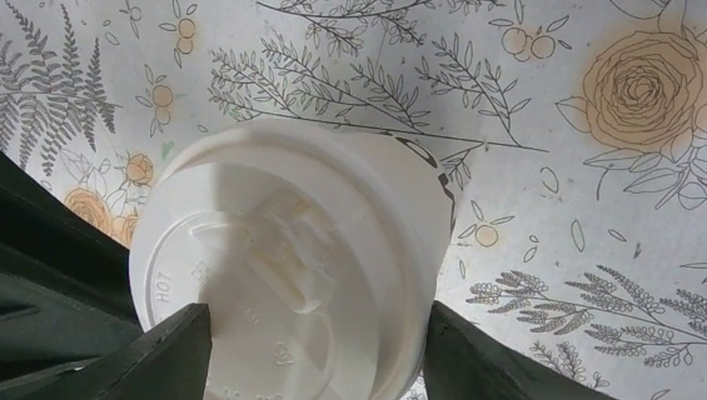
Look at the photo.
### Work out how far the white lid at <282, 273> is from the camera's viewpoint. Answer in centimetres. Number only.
13.0

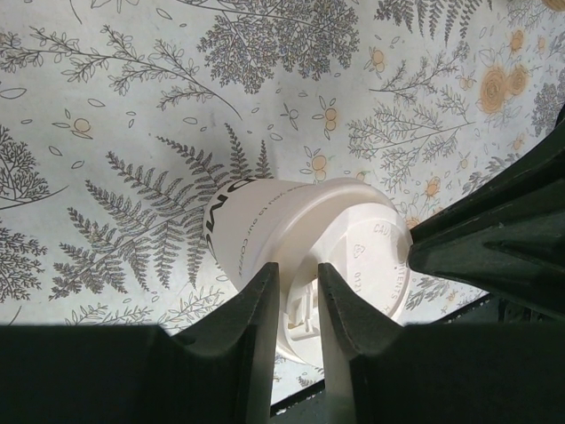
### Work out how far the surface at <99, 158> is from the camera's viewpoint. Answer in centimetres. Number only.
22.0

